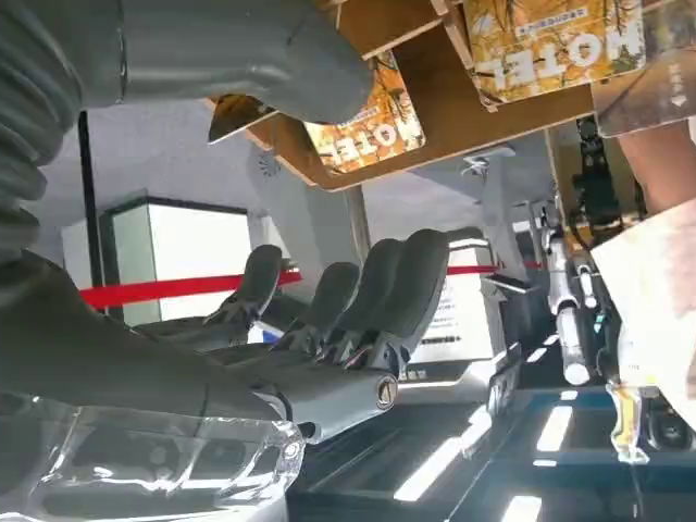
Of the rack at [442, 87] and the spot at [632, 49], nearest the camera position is the spot at [632, 49].
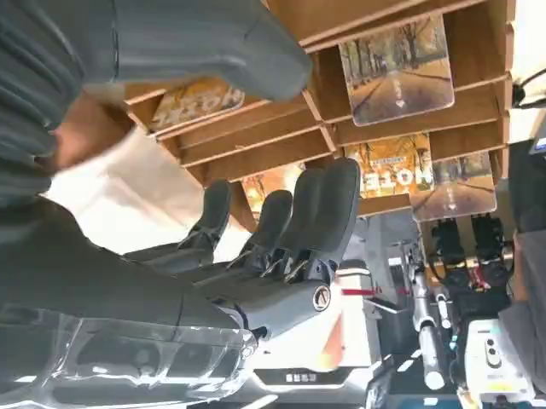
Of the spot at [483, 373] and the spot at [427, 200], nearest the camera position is the spot at [427, 200].
